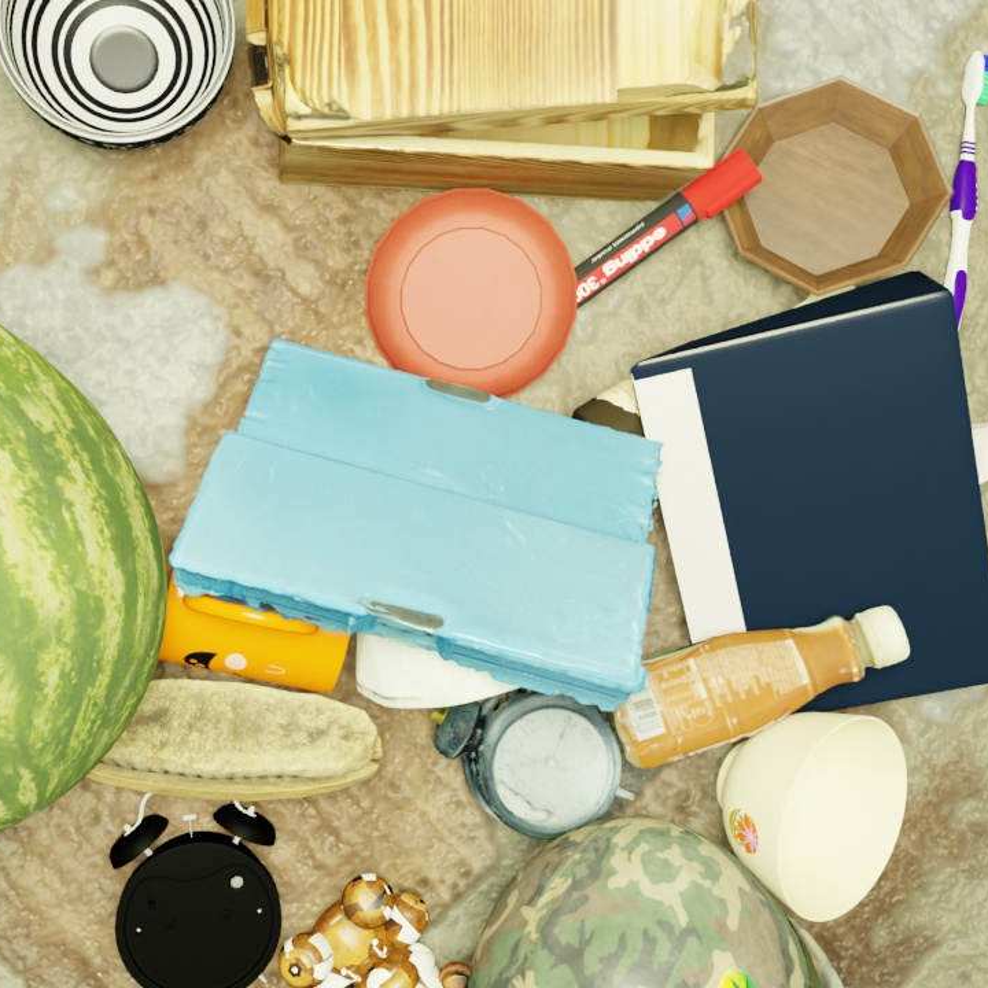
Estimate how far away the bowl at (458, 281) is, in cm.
70.3
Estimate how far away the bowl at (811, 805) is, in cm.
73.1
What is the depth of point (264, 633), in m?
0.627
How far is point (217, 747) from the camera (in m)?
0.664
